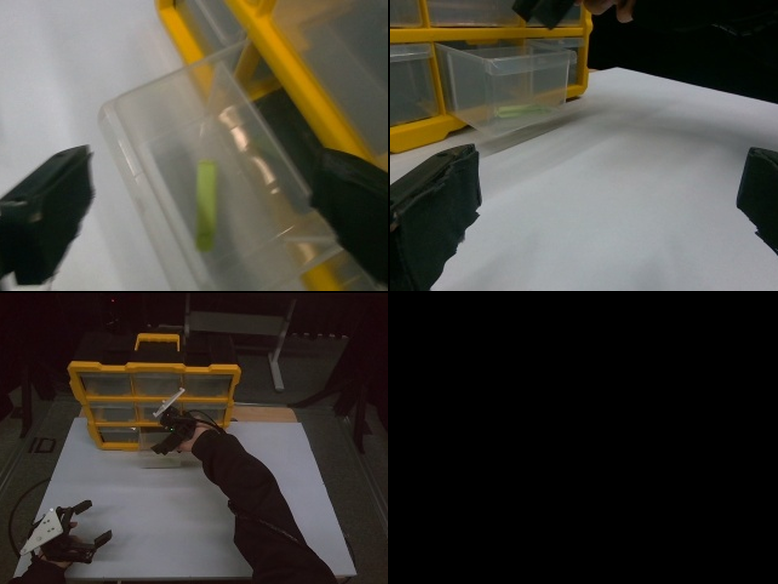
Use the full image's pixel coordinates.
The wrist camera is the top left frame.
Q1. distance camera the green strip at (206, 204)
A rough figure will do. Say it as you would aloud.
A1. Twenty centimetres.

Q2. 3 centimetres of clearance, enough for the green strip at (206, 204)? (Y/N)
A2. Y.

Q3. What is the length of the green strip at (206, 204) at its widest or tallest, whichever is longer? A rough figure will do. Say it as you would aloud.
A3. Seven centimetres.

